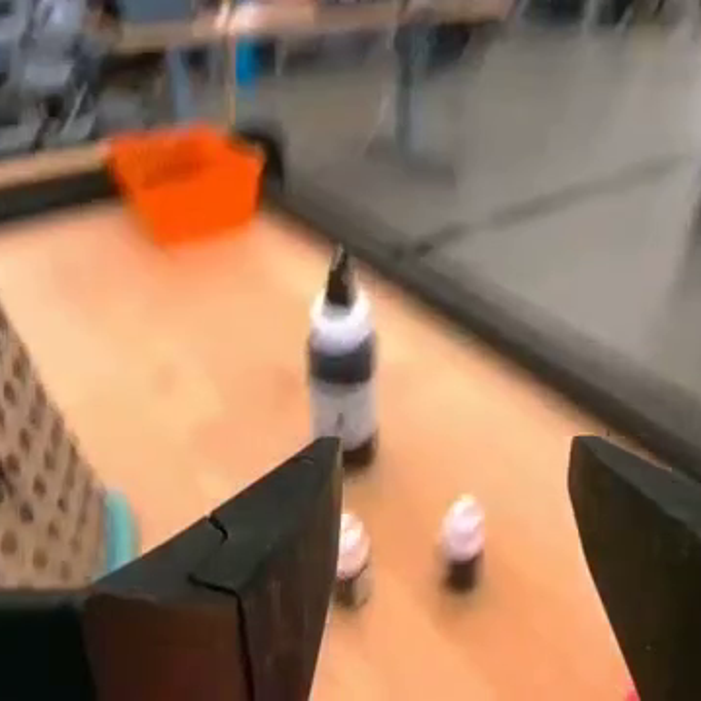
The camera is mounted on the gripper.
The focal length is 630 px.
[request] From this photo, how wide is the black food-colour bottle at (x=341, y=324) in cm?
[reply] 3.1 centimeters wide.
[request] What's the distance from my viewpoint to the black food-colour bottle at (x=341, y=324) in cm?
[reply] That's 29.4 centimeters.
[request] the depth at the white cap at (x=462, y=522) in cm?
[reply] I'd estimate 28.0 centimeters.
